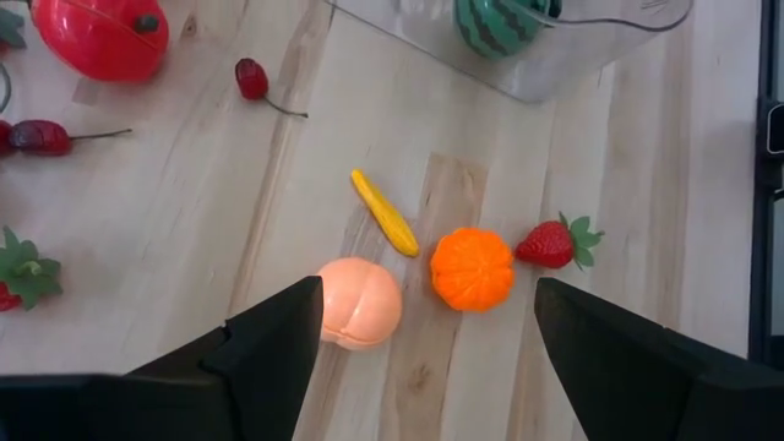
[request] If the strawberry at pixel 556,243 tows the shiny red tomato at pixel 104,34 behind it, which way is the pair heading in the image, right or left?
[reply] right
[request] If I want to set a napkin beside the strawberry at pixel 556,243 on the side away from the shiny red tomato at pixel 104,34, which side of the strawberry at pixel 556,243 is that in the image, left or right?
[reply] right
